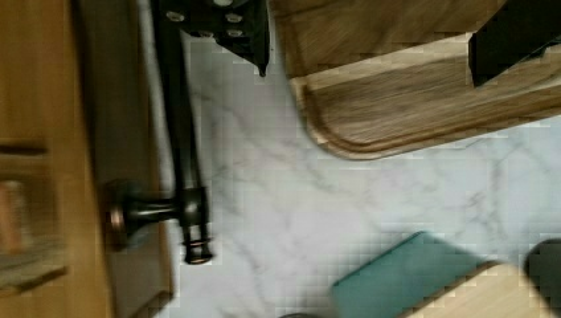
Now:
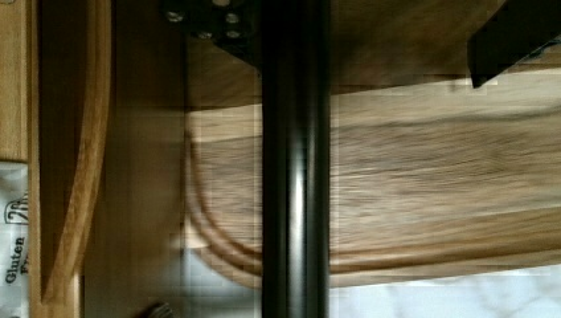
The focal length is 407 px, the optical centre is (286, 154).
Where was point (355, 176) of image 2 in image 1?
[398, 96]
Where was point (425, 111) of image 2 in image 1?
[431, 56]
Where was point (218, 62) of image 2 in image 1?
[320, 49]
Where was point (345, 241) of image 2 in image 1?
[400, 130]
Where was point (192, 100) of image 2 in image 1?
[309, 70]
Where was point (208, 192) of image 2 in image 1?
[324, 116]
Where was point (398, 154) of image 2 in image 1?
[421, 80]
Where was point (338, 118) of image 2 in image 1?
[386, 67]
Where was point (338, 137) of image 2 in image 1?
[385, 77]
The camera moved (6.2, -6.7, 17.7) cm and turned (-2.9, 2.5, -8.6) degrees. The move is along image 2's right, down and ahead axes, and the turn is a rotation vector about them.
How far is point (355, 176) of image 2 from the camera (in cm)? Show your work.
Match in image 1: (398, 96)
Lens distortion: small
With the camera's turn undone = (398, 96) rotated by (2.9, -2.5, 8.6) degrees = (389, 92)
Parallax in y = 92 - 176 = -84 px
Pixels from centre = 92 - 154 = -62 px
Depth = (focal length * move down - pixels from centre * move ahead) / parallax = (407 * (-6.7) - (-62) * 17.7) / (-84) = (-2726.9 - (-1097.4)) / (-84) = -1629.5 / (-84) = 19.4 cm
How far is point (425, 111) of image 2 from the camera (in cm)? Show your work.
Match in image 1: (431, 56)
Lens distortion: small
With the camera's turn undone = (431, 56) rotated by (2.9, -2.5, 8.6) degrees = (427, 57)
Parallax in y = 57 - 111 = -54 px
Pixels from centre = 57 - 154 = -97 px
Depth = (focal length * move down - pixels from centre * move ahead) / parallax = (407 * (-6.7) - (-97) * 17.7) / (-54) = (-2726.9 - (-1716.9)) / (-54) = -1010 / (-54) = 18.7 cm
